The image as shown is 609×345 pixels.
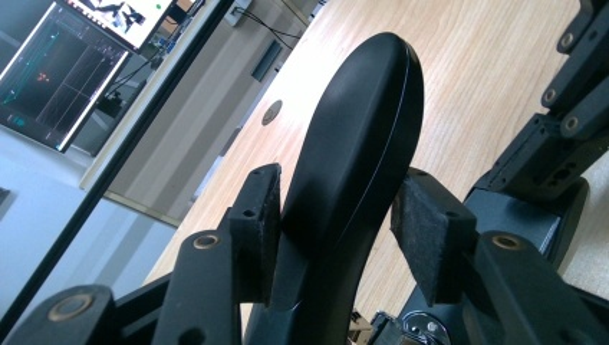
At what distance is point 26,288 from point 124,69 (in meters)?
1.18

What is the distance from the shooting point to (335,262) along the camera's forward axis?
8.4 cm

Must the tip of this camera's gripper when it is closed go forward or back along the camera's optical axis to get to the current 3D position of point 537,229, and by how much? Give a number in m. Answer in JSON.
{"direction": "forward", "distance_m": 0.031}

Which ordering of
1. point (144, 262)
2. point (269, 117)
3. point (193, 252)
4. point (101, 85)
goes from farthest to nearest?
1. point (101, 85)
2. point (144, 262)
3. point (269, 117)
4. point (193, 252)

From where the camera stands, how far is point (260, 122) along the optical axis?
1.705 feet

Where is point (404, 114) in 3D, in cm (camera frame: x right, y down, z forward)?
(2.6, -1.5, 8.1)

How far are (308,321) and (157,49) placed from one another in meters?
1.94

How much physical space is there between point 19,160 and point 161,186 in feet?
1.66

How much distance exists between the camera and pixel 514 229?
15.1 centimetres

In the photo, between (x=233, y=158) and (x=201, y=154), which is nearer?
(x=233, y=158)

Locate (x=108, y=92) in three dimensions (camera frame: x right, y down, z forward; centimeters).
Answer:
(-105.5, -42.7, 165.9)

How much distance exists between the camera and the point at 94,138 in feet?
6.11

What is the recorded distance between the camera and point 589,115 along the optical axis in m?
0.11

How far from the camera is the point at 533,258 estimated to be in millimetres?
62

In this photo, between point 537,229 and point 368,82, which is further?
point 537,229

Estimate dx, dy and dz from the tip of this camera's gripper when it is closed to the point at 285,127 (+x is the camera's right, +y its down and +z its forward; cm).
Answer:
(-3.8, -7.1, 32.7)

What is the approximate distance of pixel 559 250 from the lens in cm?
14.1

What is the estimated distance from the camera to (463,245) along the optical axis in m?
0.07

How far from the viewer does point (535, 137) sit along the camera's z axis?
0.427 feet

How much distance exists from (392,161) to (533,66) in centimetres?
18.7

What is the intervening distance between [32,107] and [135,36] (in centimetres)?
57.8

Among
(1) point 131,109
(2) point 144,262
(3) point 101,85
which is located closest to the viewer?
(1) point 131,109

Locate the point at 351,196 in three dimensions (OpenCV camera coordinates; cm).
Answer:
(1.2, 0.6, 8.2)

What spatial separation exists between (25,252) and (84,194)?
28.6 cm

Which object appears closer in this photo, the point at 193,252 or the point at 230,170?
the point at 193,252

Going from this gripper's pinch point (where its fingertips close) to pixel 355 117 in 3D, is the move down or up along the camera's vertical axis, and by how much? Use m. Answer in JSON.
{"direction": "up", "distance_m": 0.022}

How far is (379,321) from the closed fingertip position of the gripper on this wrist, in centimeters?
7.0
